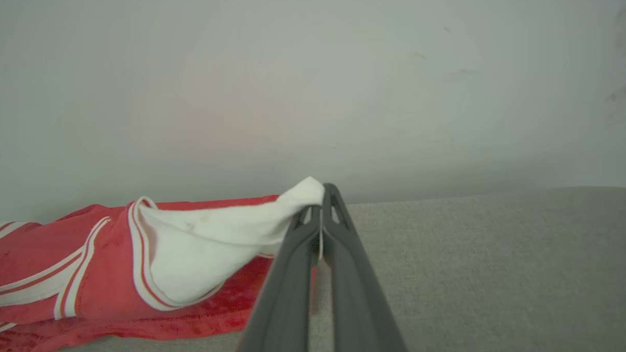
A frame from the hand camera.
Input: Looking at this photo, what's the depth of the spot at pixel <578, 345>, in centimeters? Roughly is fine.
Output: 15
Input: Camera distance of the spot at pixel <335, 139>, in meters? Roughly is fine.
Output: 0.37
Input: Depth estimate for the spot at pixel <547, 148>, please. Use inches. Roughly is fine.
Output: 14
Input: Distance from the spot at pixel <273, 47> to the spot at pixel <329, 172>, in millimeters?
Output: 204
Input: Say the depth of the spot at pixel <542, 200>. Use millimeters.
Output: 241
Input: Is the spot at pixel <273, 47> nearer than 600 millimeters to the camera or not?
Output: Yes.
